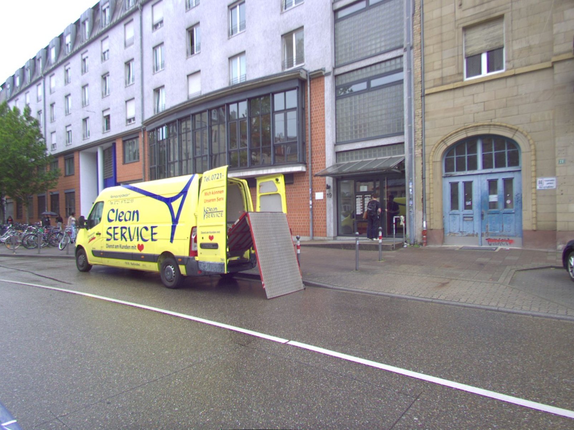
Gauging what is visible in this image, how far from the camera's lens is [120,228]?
8851 mm

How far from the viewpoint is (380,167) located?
42.7ft

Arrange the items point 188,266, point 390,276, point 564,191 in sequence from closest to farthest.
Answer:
point 188,266 < point 390,276 < point 564,191

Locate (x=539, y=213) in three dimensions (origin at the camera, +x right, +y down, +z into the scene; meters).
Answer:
(7.57, -0.06, 11.31)

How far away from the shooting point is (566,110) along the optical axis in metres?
10.6

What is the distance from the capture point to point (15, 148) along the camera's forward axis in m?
26.4

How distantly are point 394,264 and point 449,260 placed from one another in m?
1.67

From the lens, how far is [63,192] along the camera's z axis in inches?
1277

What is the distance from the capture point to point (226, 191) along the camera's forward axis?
21.9 ft

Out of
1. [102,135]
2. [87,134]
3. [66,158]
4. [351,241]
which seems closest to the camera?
[351,241]

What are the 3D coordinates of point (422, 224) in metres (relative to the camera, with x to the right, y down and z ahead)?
(4.88, 0.34, 13.31)

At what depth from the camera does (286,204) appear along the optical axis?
826 cm

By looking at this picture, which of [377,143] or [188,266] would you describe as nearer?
[188,266]

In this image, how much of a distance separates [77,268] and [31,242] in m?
8.57

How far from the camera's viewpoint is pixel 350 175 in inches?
524

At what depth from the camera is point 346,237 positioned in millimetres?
15522

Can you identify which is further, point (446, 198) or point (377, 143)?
point (377, 143)

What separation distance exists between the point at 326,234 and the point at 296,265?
8276 mm

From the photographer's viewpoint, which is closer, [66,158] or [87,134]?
[87,134]

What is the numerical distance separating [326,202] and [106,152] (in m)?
23.0

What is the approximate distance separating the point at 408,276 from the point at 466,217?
5.76 meters

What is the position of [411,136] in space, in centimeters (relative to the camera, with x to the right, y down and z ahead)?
(452, -279, 1340)

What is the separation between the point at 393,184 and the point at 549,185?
5778 mm
